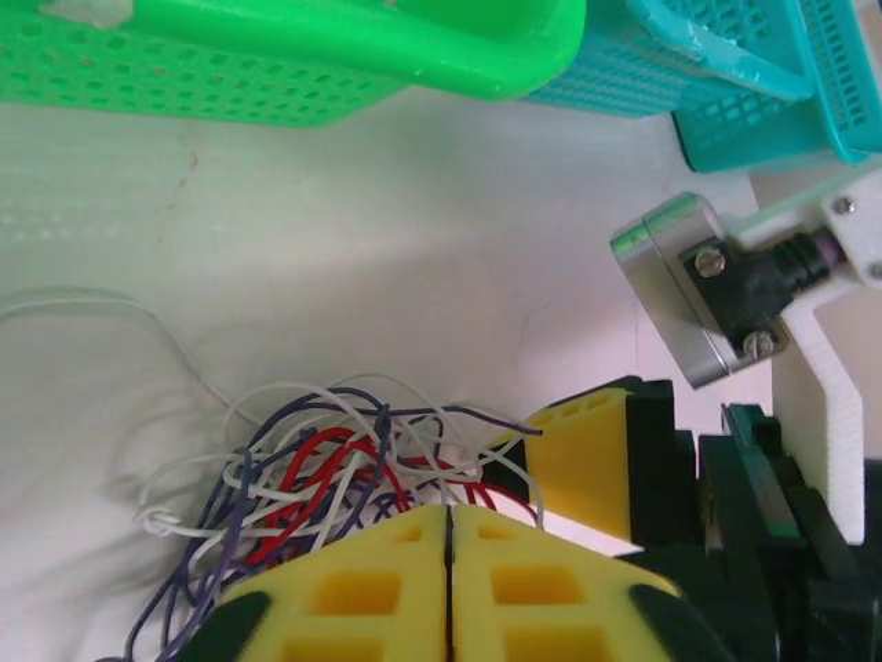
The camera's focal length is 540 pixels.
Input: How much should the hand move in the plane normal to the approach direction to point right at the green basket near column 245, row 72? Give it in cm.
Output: Left 5.2 centimeters / up 7.2 centimeters
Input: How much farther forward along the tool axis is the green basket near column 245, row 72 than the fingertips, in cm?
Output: 8.2 centimeters
